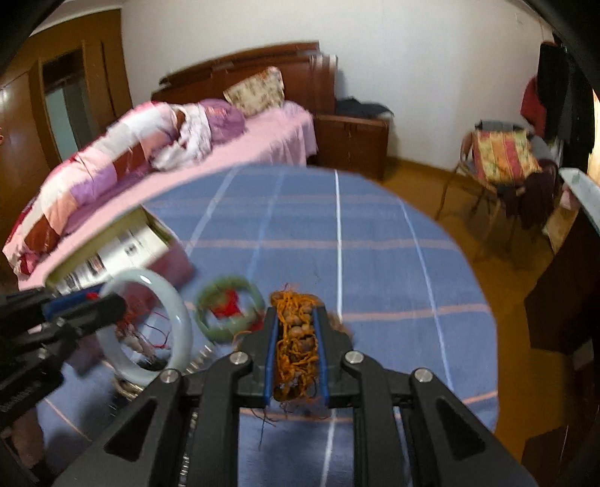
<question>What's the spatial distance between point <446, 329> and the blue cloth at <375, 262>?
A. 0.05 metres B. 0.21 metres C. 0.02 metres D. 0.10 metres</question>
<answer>D. 0.10 metres</answer>
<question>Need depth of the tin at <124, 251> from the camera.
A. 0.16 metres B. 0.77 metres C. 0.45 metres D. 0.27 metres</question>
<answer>D. 0.27 metres</answer>
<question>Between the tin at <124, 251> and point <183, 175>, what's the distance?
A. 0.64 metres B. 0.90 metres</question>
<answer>A. 0.64 metres</answer>
